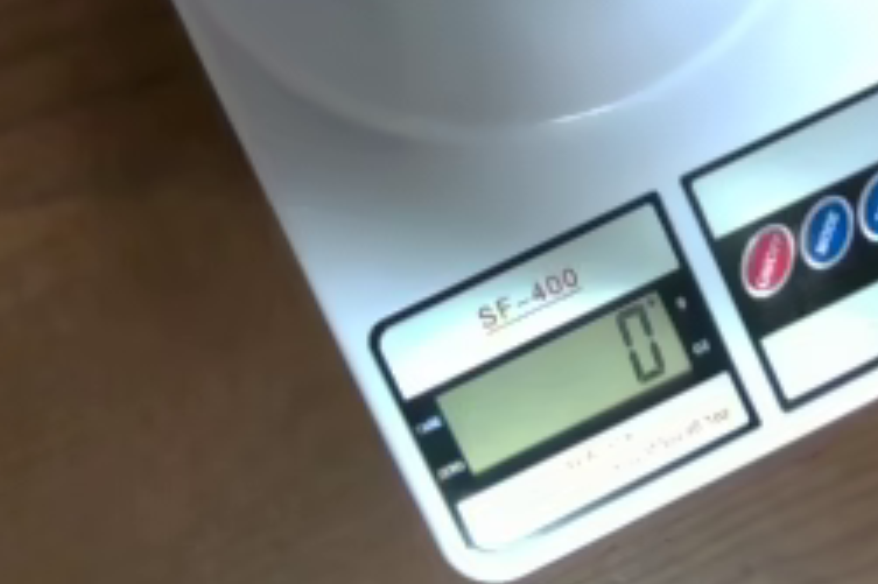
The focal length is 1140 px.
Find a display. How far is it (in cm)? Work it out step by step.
Position in the image: (613, 361)
Endpoints: (455, 434), (677, 330)
Size in pixels = √((677 − 455)² + (434 − 330)²) = 245 px
Actual size ≈ 5.2 cm
Distance from the camera = focal length × actual size ÷ size in pixels = 1140 × 5.2 ÷ 245 = 24.2 cm
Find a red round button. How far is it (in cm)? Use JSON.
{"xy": [767, 260], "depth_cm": 24.4}
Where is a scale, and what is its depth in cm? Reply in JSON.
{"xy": [645, 173], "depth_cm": 23.9}
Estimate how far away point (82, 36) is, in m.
0.255
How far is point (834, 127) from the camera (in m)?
0.244
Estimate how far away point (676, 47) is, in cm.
23.0
